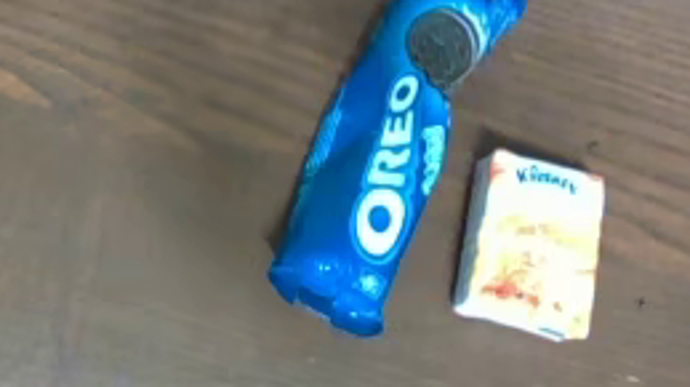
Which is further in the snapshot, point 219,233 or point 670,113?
point 670,113

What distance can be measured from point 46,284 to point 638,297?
0.274 metres

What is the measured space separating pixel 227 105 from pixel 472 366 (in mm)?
166

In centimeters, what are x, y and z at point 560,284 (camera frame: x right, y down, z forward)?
(8.9, 3.9, 40.0)

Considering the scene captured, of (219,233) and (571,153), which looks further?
(571,153)

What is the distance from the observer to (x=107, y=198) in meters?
0.397

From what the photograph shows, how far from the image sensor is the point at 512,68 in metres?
0.459

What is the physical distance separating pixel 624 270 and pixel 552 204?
0.196 feet

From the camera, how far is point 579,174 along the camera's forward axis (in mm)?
415

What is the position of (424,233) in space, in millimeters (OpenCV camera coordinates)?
(35, 19, 426)

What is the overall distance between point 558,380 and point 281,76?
0.623 ft

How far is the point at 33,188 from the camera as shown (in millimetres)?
390

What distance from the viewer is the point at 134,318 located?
0.385m

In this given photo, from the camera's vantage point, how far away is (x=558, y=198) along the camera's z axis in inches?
16.15

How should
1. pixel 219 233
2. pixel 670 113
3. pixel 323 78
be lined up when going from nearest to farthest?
pixel 219 233, pixel 323 78, pixel 670 113

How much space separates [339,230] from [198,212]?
0.070m

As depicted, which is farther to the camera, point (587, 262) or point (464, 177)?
point (464, 177)

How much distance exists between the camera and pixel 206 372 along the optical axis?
387 mm

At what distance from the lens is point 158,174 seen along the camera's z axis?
0.405m

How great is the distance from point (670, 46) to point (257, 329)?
255 mm

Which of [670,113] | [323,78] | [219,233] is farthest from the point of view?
[670,113]

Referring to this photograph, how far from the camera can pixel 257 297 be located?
40.1 centimetres

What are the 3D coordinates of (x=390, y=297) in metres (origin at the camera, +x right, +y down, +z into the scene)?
(0.018, 0.048, 0.414)
